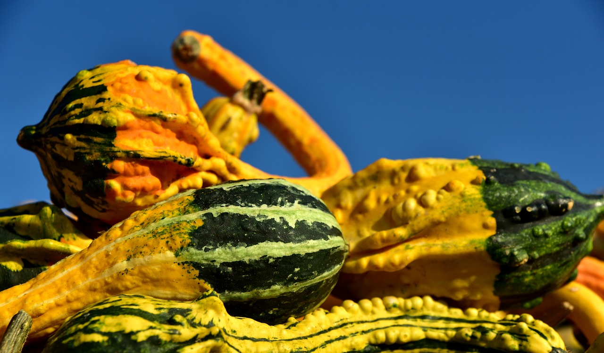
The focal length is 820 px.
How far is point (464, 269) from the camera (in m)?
0.42
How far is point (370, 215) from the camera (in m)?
0.45
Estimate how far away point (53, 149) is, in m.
0.41
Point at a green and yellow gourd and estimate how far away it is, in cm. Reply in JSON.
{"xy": [150, 144], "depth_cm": 41.0}
